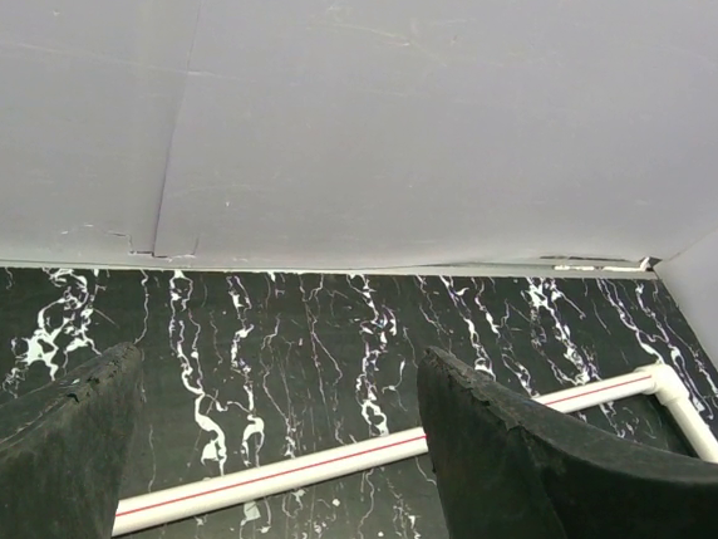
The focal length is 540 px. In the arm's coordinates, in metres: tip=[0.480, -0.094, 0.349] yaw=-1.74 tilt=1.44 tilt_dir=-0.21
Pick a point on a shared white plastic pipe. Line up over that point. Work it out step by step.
Shared white plastic pipe: pixel (165, 506)
Spot straight below the gripper: (156, 537)
Offset right in the picture ~ 0.002 m
Offset up in the picture ~ 0.020 m
Picture right, in the arm's axes = (cos(yaw), sin(yaw)) = (cos(-1.74), sin(-1.74)) = (-0.168, -0.986)
Picture up, in the arm's axes = (-sin(yaw), cos(yaw)) = (0.986, -0.168)
Move = offset right * picture right + offset up * picture up = 0.002 * (-0.168, -0.986) + 0.020 * (0.986, -0.168) = (0.019, -0.005) m
Target = tip + move = (0.480, -0.094) + (0.019, -0.005) = (0.499, -0.099) m
Length of the move = sqrt(0.019**2 + (-0.005)**2) = 0.01965 m
Lined up before the move (within 0.02 m)? 0.01965 < 0.02, so yes
